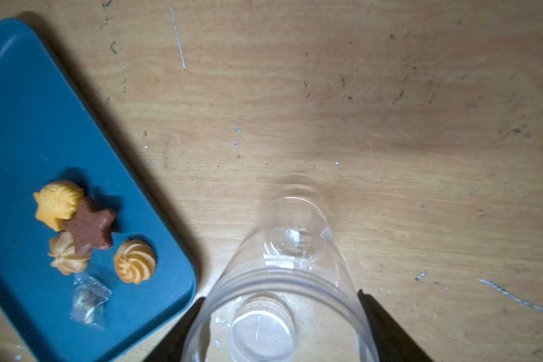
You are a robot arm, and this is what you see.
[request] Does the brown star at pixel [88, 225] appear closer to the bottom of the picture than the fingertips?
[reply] No.
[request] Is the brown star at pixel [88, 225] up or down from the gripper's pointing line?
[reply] Down.
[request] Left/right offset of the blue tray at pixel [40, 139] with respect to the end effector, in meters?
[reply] Left 0.25 m.
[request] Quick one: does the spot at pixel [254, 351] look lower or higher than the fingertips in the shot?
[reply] Lower.
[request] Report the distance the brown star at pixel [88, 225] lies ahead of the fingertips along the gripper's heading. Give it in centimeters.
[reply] Approximately 10 cm.
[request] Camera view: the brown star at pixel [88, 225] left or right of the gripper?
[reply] Left.
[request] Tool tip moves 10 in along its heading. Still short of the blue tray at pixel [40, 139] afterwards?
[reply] No.
